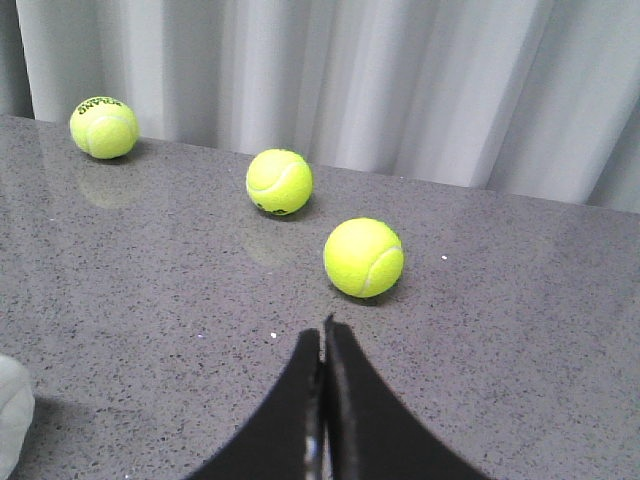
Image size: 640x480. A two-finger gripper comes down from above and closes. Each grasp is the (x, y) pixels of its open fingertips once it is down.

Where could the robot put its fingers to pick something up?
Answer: [[313, 259], [414, 268]]

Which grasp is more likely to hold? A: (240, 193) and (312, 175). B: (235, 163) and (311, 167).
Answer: A

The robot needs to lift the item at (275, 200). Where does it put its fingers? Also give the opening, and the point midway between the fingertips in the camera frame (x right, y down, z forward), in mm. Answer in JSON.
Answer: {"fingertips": [[238, 181], [319, 188]], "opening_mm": 82, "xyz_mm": [-38, -44, 498]}

